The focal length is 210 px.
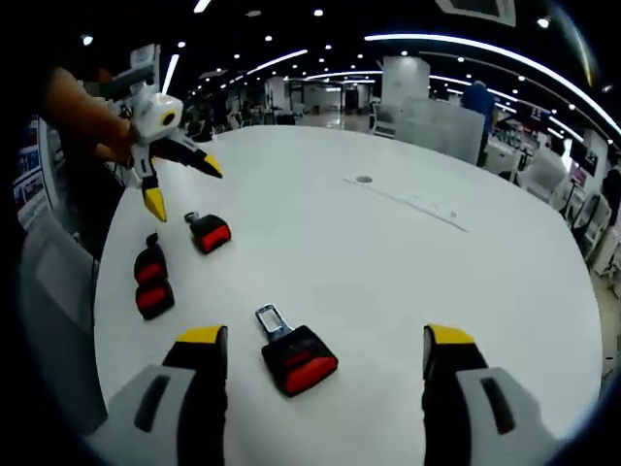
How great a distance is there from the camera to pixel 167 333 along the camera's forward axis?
16.2 centimetres

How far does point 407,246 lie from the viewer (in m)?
0.27

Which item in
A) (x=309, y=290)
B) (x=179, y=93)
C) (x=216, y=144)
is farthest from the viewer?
(x=179, y=93)

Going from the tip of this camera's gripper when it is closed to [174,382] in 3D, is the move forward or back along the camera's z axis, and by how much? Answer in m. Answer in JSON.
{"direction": "back", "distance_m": 0.077}

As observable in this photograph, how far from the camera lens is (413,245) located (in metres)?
0.27

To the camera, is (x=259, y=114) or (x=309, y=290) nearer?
(x=309, y=290)

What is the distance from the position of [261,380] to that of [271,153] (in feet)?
2.30

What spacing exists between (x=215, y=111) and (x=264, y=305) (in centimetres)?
644.5

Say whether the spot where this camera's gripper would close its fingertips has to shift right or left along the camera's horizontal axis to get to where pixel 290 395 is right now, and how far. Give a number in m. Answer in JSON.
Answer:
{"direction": "left", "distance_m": 0.026}

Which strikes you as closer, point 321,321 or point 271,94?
point 321,321

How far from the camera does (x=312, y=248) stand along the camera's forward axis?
272 mm

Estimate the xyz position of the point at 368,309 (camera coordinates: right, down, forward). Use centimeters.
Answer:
(5.1, 7.3, 19.4)

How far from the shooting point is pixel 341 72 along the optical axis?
15.587ft

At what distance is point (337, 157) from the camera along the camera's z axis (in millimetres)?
606

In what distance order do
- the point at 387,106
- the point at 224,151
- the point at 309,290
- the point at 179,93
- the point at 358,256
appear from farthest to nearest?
the point at 179,93 → the point at 387,106 → the point at 224,151 → the point at 358,256 → the point at 309,290

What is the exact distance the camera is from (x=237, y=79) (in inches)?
182.09

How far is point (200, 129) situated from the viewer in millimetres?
3843

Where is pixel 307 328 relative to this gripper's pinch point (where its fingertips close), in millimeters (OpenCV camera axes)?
(-13, 12, 28)

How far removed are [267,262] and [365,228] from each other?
0.15 metres

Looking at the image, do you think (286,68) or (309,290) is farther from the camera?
(286,68)

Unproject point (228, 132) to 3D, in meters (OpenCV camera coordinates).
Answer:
(-0.763, -0.892, 1.456)

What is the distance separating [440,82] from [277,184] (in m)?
6.50

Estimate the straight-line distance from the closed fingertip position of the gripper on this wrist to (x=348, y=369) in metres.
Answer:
0.06

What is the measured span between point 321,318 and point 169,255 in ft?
0.84

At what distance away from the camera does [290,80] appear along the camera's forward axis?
4950mm

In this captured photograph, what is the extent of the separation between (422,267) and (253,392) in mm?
233

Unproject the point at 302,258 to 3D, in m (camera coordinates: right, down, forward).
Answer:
(-0.020, 0.027, 0.257)
